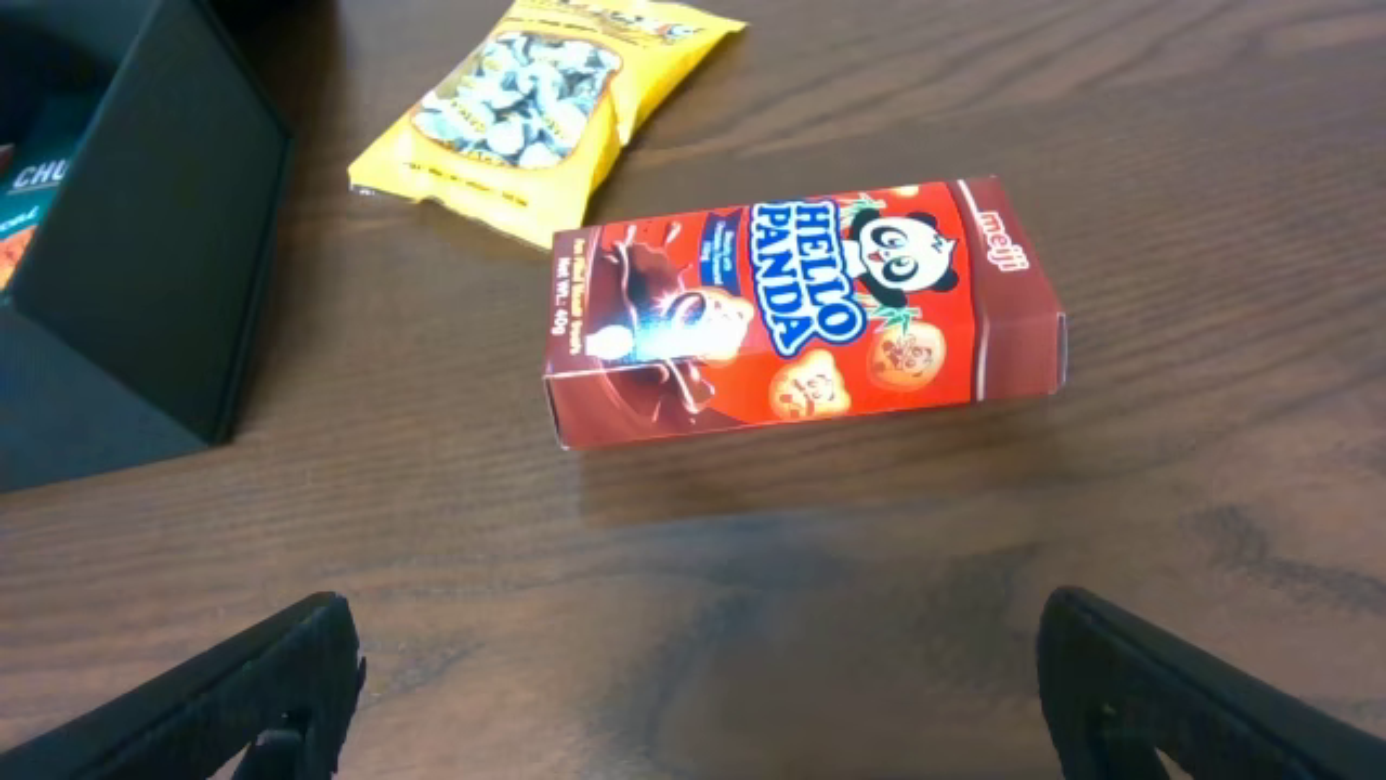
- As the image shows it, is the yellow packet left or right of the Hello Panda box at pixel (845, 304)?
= left
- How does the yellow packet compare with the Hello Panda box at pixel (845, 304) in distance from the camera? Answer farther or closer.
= farther
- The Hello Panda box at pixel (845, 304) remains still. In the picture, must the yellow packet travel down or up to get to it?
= down
